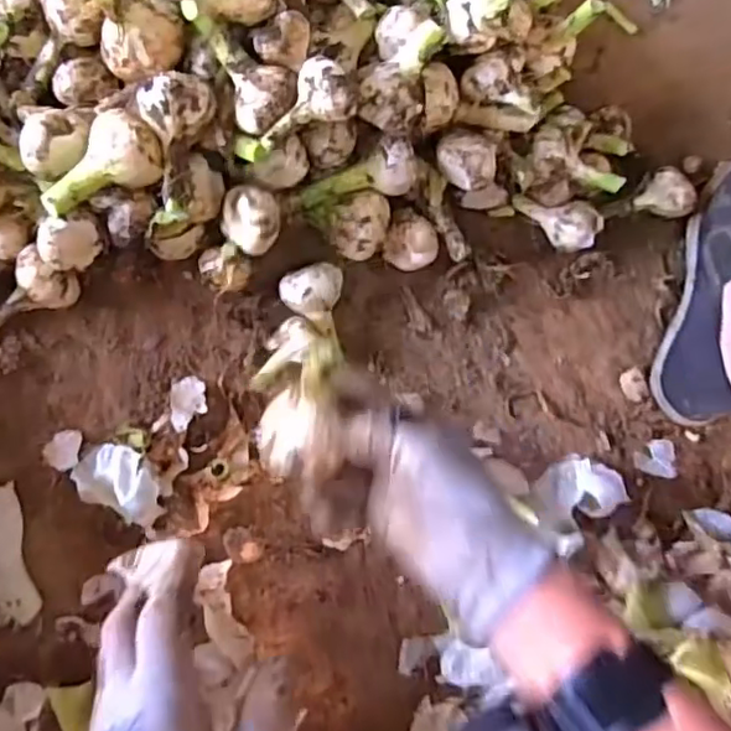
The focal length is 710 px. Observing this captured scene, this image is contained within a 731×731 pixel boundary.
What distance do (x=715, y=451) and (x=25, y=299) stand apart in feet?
2.092

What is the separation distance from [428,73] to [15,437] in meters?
0.443

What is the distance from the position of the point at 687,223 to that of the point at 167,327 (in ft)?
1.639

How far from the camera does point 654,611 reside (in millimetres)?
608

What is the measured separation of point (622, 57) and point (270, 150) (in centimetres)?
40.9

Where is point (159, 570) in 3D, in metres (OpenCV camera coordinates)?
(-0.102, 0.099, 0.343)

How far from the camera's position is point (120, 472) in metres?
0.561

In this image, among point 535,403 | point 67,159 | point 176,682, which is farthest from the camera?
point 535,403

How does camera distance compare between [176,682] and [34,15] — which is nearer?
[176,682]

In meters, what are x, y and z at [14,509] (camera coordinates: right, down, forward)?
(-0.283, 0.115, 0.543)

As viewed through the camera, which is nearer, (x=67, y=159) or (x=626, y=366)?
(x=67, y=159)

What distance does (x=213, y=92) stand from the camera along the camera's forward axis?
0.517 metres

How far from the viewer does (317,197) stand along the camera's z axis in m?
0.589

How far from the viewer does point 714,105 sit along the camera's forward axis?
74.8 cm

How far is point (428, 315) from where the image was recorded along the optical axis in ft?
2.177

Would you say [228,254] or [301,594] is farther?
[301,594]

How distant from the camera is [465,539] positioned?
1.272 feet

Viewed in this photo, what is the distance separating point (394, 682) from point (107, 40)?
563mm

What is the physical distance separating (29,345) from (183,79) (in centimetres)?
25.8

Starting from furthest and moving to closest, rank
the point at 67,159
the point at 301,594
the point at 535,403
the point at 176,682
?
the point at 535,403, the point at 301,594, the point at 67,159, the point at 176,682

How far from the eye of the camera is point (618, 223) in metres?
0.710

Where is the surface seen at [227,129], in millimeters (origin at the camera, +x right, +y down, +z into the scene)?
(-108, -183, 525)

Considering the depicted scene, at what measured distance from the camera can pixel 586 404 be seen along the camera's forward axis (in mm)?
703
